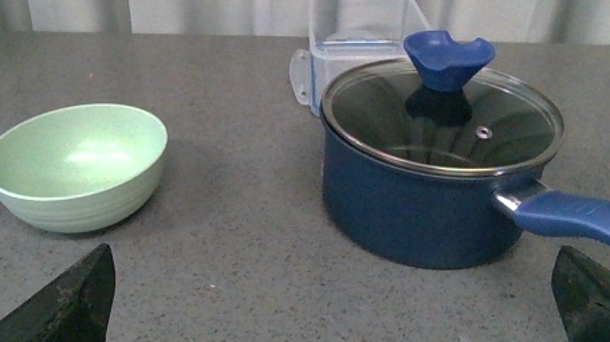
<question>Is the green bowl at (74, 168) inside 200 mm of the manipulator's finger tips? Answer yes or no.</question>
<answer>no</answer>
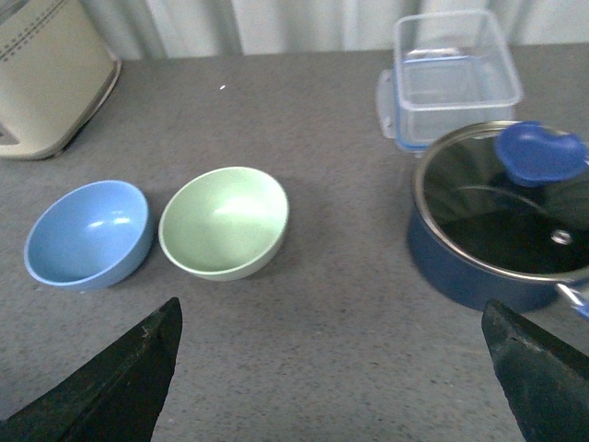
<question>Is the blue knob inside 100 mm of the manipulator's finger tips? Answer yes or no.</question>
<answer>no</answer>
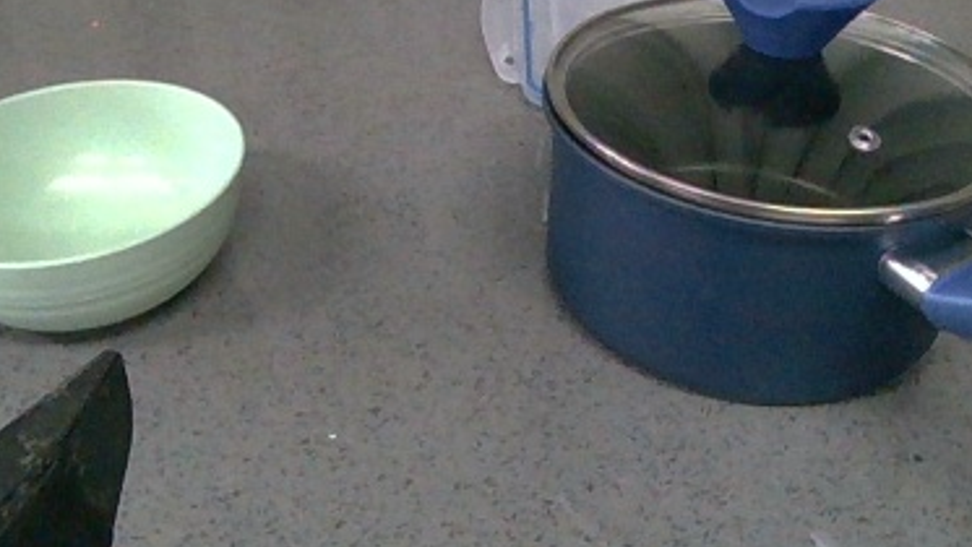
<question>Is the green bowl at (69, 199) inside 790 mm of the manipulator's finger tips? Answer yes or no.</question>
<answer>yes</answer>
